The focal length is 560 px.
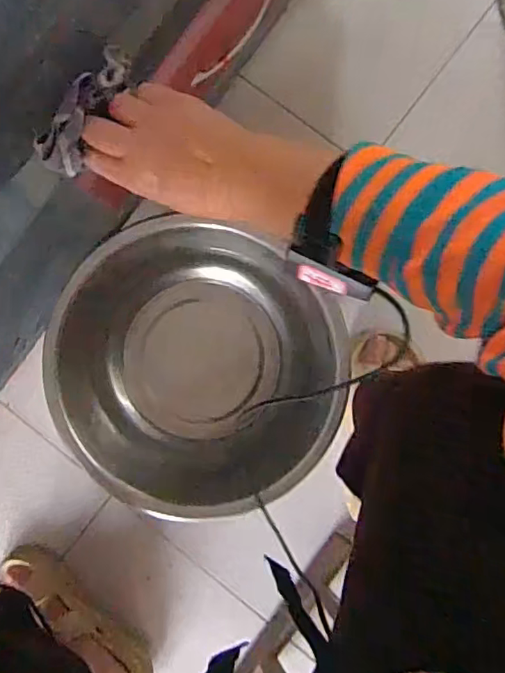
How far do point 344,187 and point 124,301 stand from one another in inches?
18.80

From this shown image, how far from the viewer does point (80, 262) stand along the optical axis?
688 mm

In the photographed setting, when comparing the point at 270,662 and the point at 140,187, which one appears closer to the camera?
the point at 140,187

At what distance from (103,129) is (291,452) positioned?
495mm

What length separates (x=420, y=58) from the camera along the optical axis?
0.780 meters

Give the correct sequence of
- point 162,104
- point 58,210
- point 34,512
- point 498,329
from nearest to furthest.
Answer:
point 498,329 < point 162,104 < point 58,210 < point 34,512

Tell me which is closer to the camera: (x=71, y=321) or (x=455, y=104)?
(x=71, y=321)

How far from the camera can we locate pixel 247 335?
0.792 meters

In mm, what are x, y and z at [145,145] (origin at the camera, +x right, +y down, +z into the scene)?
(-77, -137, 390)

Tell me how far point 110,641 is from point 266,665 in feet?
0.711

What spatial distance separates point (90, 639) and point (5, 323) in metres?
0.442

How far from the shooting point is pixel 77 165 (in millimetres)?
422

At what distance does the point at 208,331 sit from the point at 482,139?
0.475m

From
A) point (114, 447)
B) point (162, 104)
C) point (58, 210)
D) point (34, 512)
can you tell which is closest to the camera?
point (162, 104)

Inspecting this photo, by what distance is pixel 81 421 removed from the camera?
2.370ft

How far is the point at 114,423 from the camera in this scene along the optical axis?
755mm

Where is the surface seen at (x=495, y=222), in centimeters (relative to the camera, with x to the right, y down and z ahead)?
(11.9, -5.7, 28.8)

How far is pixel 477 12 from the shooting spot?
30.45 inches

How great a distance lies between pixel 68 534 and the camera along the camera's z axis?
823 mm

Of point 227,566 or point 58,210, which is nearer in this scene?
point 58,210

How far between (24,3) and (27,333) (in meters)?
0.382

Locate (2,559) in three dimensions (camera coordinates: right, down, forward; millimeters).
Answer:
(-378, 336, 812)

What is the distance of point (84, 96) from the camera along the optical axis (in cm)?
39.8
